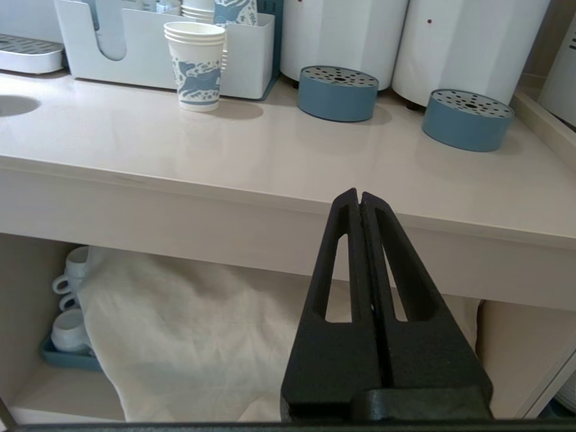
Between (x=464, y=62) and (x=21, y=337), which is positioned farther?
(x=21, y=337)

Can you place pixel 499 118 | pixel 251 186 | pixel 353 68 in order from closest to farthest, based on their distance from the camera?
pixel 251 186, pixel 499 118, pixel 353 68

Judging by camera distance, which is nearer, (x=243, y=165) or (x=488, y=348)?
(x=243, y=165)

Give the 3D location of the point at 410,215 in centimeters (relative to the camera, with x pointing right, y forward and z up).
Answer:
(11.8, 37.1, 0.1)

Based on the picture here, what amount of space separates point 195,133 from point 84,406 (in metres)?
0.550

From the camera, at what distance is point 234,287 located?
67.2cm

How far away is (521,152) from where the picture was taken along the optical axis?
52.9 centimetres

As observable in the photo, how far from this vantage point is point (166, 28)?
0.489m

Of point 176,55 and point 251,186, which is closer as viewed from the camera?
point 251,186

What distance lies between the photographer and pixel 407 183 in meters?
0.424

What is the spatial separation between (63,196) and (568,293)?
54.9cm

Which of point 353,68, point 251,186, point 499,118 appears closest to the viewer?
point 251,186

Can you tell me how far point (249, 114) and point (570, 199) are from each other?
41.7 cm

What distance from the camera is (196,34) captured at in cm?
48.6

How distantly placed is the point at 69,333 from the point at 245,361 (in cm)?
32.7

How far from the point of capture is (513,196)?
0.418 metres

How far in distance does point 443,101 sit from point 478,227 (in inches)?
9.66

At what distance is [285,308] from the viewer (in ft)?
2.123

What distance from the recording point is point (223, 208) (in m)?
0.400

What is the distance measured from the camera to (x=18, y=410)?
0.722 metres

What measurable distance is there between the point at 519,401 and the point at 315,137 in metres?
0.490

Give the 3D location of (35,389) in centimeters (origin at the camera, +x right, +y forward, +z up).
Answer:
(-44.8, 73.7, -30.9)

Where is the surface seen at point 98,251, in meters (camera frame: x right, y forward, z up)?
(-0.340, 0.740, -0.063)
